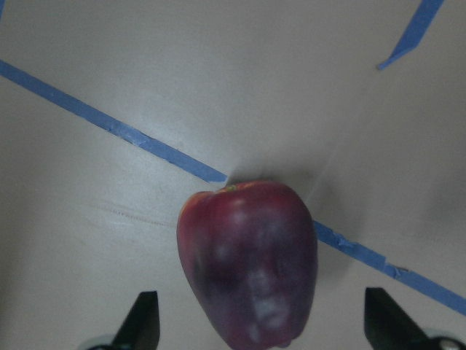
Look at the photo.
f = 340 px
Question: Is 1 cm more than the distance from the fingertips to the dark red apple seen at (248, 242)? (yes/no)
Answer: no

